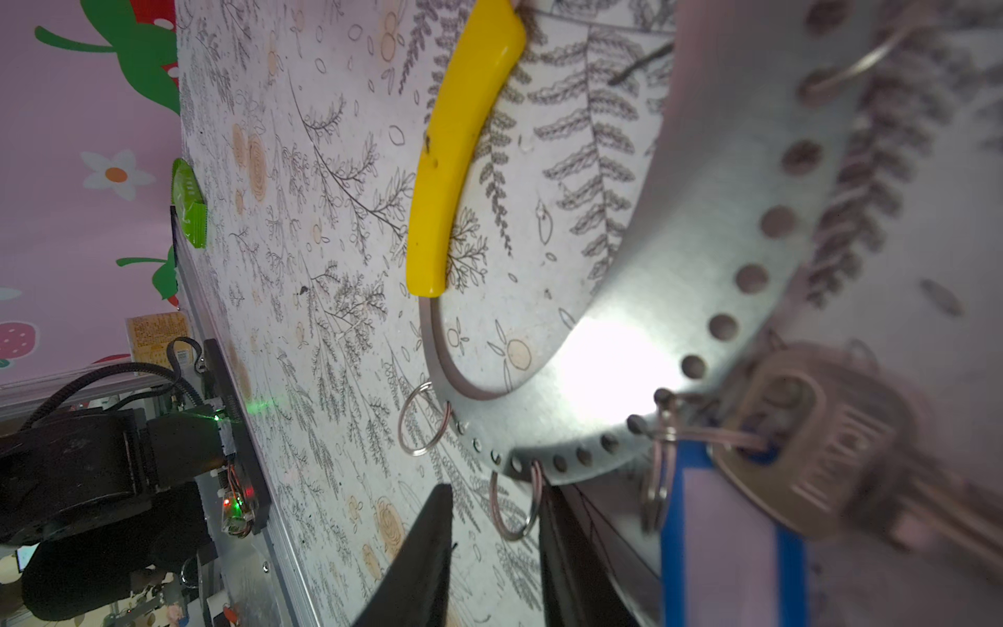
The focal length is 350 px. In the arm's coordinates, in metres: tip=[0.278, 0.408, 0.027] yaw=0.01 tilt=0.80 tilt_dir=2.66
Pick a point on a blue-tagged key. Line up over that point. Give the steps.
Blue-tagged key: pixel (813, 428)
Going straight down, the gripper lands at: (514, 489)
Offset right in the image ≈ 0.061 m
Offset up in the image ≈ 0.035 m
Image right, in the arm's axes = (cos(yaw), sin(yaw)) = (cos(0.01), sin(0.01)) = (1.000, 0.010)
Image up, in the arm's axes = (-sin(yaw), cos(yaw)) = (-0.010, 1.000)
Move = offset right × image right + offset up × image up = 0.061 × (1.000, 0.010) + 0.035 × (-0.010, 1.000) = (0.061, 0.036) m
New position = tip + move = (0.278, 0.408) + (0.061, 0.036) = (0.339, 0.444) m
Distance to move = √(0.061² + 0.036²) = 0.071 m
Lined up before the move (within 0.02 m)? 0.071 ≥ 0.02, so no
